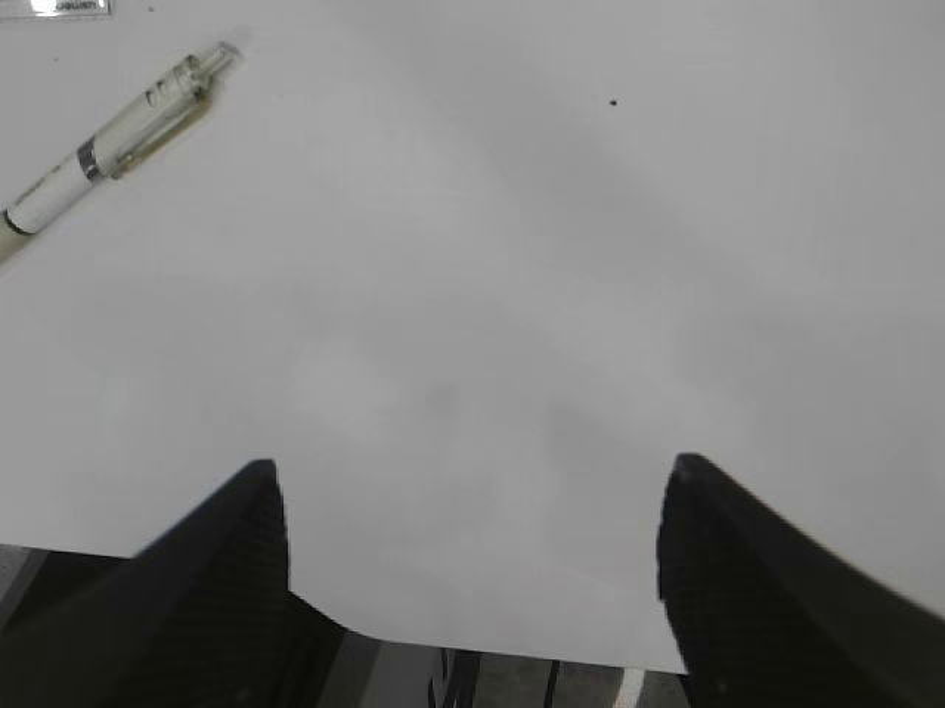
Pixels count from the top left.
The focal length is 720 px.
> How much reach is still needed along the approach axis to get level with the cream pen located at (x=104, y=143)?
Roughly 5.7 in ahead of the tips.
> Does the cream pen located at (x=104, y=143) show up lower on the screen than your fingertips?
No.
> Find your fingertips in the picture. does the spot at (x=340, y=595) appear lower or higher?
The spot at (x=340, y=595) is lower in the picture.
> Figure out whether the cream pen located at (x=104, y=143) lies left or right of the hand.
I'm going with left.
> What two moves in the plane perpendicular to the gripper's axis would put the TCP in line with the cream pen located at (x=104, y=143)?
Move 4.6 in to the left and 1.1 in up.
